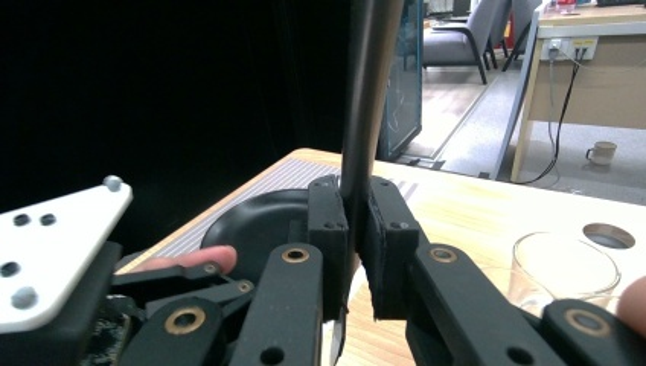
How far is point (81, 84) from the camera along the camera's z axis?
91.7 cm

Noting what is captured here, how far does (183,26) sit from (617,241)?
1268mm

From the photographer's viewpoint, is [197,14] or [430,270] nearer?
[430,270]

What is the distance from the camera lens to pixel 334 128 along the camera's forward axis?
1.634 meters

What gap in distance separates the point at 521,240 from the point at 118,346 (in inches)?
12.43

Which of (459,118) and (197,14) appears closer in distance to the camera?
(197,14)

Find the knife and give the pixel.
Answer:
(364, 92)

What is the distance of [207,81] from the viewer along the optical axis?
1257mm

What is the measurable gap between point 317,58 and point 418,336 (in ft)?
5.055

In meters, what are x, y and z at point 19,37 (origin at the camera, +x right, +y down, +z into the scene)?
(-0.734, -0.356, 0.800)

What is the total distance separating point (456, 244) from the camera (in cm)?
42.4

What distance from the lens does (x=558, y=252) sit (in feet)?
0.976

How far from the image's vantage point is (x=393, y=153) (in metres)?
1.918

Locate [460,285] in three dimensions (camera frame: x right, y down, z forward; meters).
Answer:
(0.027, 0.020, 0.063)

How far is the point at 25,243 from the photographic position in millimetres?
105

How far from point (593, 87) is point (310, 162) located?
129.1 centimetres

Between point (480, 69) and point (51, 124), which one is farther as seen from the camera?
point (480, 69)

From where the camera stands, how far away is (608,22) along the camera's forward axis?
1.177 m
